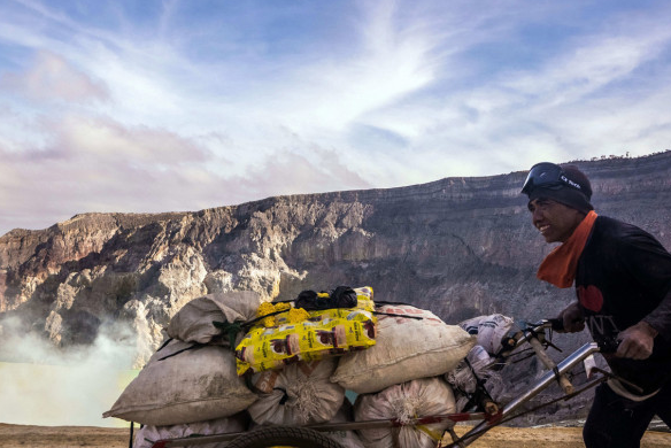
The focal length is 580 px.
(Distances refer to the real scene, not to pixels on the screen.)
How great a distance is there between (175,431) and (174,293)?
1373 inches

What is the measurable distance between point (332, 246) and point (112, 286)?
15733 millimetres

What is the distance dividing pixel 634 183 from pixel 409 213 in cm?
1204

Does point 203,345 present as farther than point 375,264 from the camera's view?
No

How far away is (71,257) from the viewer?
1628 inches

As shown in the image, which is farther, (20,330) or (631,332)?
(20,330)

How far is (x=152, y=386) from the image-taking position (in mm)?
2948

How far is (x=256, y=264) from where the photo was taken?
36.4m

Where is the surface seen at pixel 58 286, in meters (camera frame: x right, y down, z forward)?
(-19.83, 4.53, 40.05)

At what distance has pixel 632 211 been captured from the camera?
27.8 metres

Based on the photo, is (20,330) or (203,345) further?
(20,330)

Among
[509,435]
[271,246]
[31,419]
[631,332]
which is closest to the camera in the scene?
[631,332]

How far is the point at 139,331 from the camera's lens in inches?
1428

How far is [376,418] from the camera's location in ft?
9.85

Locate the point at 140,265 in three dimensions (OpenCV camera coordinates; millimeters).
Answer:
(-13511, 2983, 39201)

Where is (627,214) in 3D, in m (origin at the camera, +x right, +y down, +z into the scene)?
(13.56, -0.34, 27.48)

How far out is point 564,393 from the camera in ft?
10.2

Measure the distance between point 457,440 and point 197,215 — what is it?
38379 millimetres

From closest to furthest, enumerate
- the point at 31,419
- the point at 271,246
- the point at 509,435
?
the point at 509,435
the point at 31,419
the point at 271,246

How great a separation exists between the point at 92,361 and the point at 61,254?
9.13m

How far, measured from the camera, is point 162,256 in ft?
127

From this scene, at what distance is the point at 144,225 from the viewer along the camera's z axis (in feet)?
136

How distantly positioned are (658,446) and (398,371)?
4470 mm
